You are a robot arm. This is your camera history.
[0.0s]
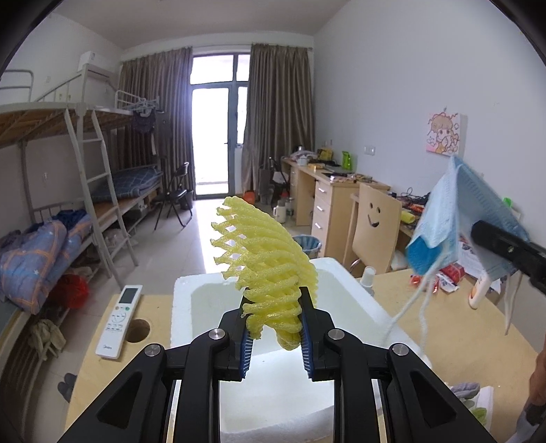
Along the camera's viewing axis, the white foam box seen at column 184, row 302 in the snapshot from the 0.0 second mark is 0.5 ft out.
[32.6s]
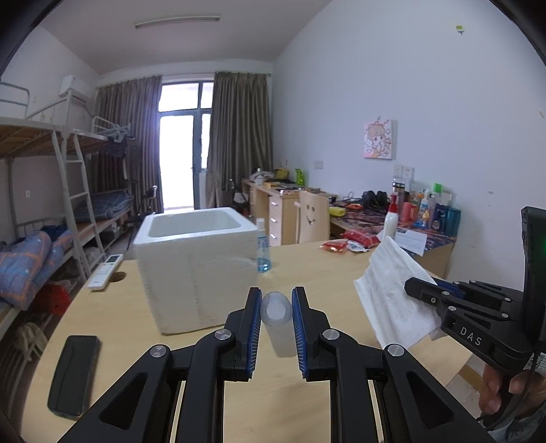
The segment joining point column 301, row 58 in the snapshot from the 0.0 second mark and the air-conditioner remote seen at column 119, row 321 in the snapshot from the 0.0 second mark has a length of 13.0 ft.
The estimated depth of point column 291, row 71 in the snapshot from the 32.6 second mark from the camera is 8.7 ft.
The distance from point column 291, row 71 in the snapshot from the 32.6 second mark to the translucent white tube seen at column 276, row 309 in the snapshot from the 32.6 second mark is 11.3 ft.
